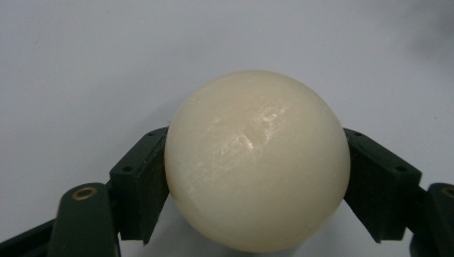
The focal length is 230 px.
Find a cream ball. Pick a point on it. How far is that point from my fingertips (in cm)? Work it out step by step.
Where the fingertips would meet: pixel (246, 144), depth ≈ 11.4 cm
Cream ball: pixel (257, 155), depth ≈ 6.9 cm
Forward = object depth − fingertip depth = 6.9 − 11.4 = -4.5 cm
Right of the fingertips ≈ -0.1 cm
Down from the fingertips ≈ 0.1 cm
Distance = √(forward² + right² + down²) = √((-4.5)² + (-0.1)² + 0.1²) = 4.5 cm
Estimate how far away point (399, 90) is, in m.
0.147
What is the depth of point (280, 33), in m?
0.161
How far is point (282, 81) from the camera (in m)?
0.082
